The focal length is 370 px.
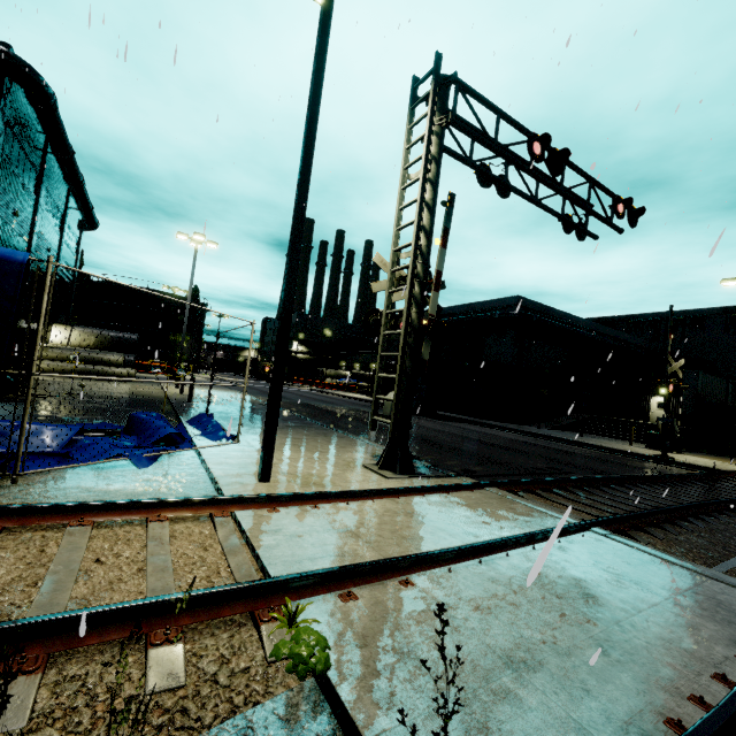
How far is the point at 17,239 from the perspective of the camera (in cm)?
2138

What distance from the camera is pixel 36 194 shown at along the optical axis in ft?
75.9

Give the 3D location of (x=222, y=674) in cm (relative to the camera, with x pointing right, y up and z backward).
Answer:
(-94, -197, -237)

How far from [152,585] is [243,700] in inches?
55.4

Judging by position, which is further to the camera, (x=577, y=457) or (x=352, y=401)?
(x=352, y=401)

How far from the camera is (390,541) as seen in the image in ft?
14.7

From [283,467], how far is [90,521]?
3641 millimetres

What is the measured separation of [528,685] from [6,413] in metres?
13.2

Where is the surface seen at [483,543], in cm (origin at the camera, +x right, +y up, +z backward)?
(138, -209, -438)

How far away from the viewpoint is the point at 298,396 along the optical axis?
36531 mm

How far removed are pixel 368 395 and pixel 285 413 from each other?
33.0 meters

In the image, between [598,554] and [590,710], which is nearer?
[590,710]

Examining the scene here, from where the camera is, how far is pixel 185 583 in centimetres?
327

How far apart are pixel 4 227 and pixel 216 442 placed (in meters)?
20.7

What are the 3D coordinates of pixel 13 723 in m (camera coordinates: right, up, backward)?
(-1.80, -1.80, -1.87)

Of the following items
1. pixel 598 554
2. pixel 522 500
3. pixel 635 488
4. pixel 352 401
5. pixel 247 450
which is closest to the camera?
pixel 598 554

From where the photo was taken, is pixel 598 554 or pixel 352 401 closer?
pixel 598 554

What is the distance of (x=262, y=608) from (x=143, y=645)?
2.65ft

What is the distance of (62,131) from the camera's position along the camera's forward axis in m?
20.3

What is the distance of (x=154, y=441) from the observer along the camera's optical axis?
324 inches

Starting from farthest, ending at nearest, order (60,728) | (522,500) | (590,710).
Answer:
(522,500), (590,710), (60,728)

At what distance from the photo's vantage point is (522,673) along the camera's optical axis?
256cm

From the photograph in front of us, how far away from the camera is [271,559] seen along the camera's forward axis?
12.1 feet
